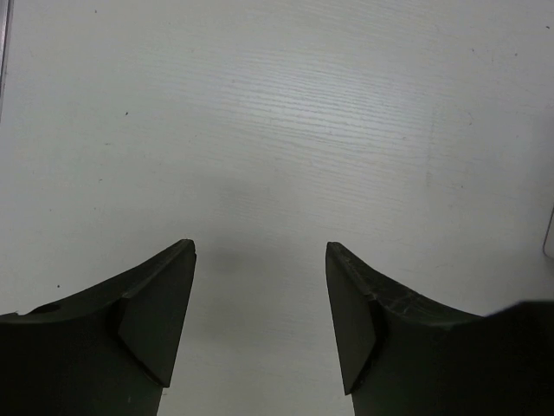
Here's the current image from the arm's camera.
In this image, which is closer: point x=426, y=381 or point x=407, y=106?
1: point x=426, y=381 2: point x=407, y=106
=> 1
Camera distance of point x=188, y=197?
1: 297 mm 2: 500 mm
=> 1
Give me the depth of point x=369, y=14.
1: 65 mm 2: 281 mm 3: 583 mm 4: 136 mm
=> 2
